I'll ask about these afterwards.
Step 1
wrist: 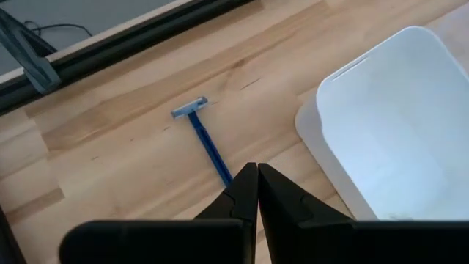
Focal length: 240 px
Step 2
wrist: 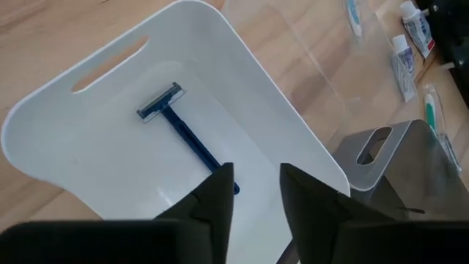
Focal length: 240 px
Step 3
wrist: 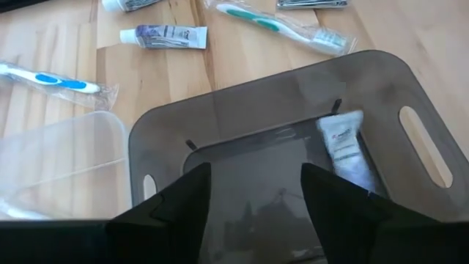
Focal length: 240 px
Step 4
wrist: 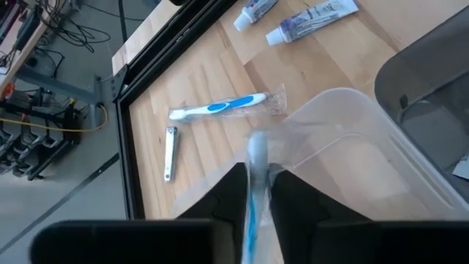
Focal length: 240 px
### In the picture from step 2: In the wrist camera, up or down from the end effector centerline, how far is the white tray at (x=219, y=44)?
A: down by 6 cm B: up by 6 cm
B

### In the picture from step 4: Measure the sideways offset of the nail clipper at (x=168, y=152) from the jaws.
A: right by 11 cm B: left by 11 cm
B

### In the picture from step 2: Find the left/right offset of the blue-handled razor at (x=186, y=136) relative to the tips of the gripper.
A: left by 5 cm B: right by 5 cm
A

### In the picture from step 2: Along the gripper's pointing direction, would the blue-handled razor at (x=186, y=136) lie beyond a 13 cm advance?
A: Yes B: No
B

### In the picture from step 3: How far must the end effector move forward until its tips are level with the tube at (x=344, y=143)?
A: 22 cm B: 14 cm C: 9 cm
C

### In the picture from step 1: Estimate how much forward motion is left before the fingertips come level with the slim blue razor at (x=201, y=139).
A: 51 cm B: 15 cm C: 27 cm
B

